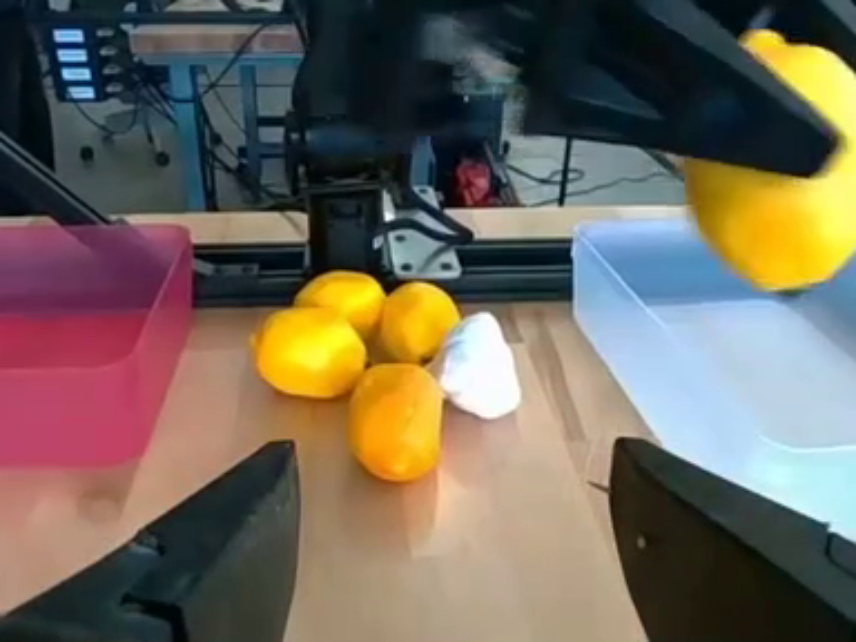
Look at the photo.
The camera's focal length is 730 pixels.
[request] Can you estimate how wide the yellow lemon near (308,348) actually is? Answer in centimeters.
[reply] 6.6 cm.
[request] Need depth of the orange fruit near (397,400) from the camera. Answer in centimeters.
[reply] 37.1 cm.
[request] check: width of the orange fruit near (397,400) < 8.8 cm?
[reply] Yes.
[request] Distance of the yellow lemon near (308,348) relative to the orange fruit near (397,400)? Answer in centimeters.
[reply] 7.9 cm.
